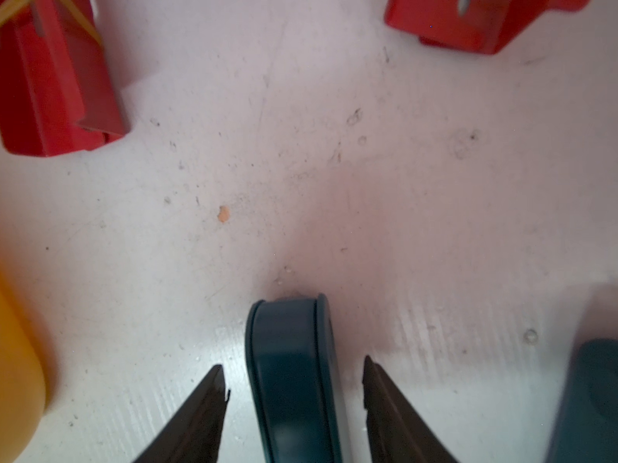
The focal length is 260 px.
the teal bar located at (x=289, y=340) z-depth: 81 millimeters
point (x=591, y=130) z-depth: 87 millimeters
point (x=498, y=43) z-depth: 82 millimeters
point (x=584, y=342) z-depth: 96 millimeters
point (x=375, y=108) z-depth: 94 millimeters
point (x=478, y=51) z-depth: 84 millimeters
